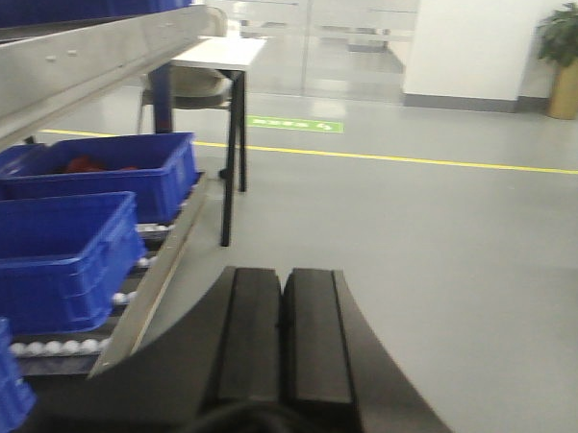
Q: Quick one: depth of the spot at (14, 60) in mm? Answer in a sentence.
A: The z-distance from the camera to the spot at (14, 60) is 483 millimeters.
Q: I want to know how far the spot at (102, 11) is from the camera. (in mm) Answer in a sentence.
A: The spot at (102, 11) appears at a camera distance of 1104 millimeters.
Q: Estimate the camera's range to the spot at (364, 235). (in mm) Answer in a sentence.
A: The distance from the camera to the spot at (364, 235) is 2103 millimeters.
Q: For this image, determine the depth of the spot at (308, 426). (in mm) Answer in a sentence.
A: Looking through the camera, the spot at (308, 426) is about 82 millimeters away.
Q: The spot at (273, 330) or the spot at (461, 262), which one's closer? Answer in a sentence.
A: Of the spot at (273, 330) and the spot at (461, 262), the one nearer the lens is the spot at (273, 330).
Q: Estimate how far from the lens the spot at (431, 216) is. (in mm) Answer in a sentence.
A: In this image, the depth of the spot at (431, 216) is roughly 2310 millimeters.
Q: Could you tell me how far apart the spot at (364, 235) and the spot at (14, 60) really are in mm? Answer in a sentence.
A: The actual distance between the spot at (364, 235) and the spot at (14, 60) is close to 1749 millimeters.
